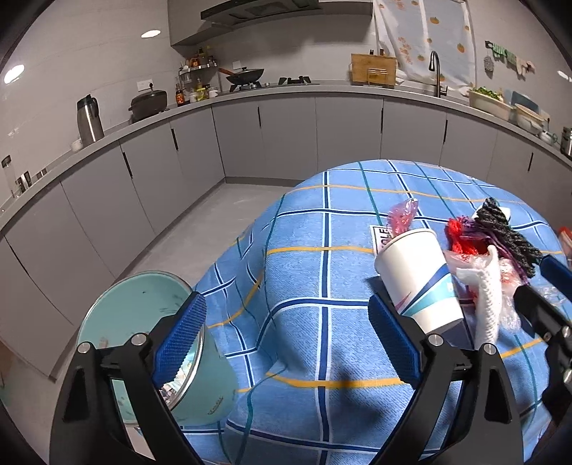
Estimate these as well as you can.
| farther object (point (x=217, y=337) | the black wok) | the black wok |
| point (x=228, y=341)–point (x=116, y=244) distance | 1.00 m |
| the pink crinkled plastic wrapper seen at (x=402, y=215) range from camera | 0.27 m |
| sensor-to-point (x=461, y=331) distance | 0.16 m |
